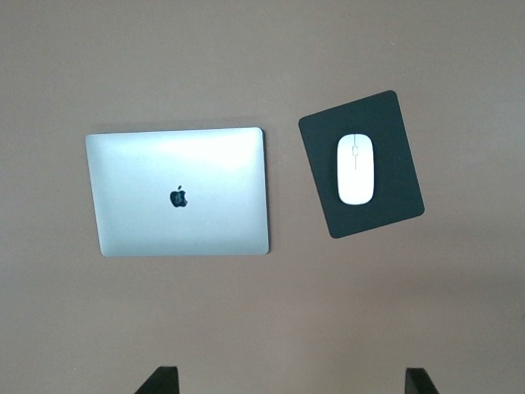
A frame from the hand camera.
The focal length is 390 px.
Query: Give the true size of the mouse at x=355, y=154 along its longest axis. A rough figure will do. Reply in plain English.
Result: Looks like 11 cm.
